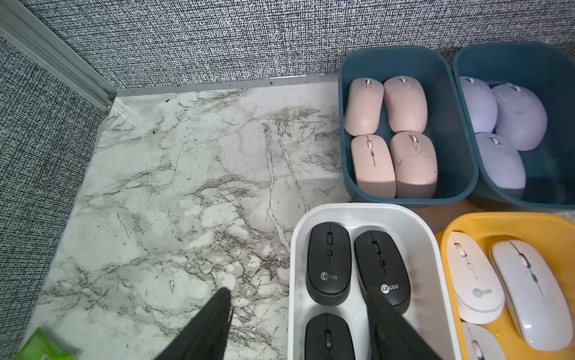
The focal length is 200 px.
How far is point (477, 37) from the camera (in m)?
0.355
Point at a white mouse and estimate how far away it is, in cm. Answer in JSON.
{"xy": [478, 288], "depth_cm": 22.9}
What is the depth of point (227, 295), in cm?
9.4
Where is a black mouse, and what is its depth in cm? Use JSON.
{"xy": [328, 273], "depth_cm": 24.1}
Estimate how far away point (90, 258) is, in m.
0.308
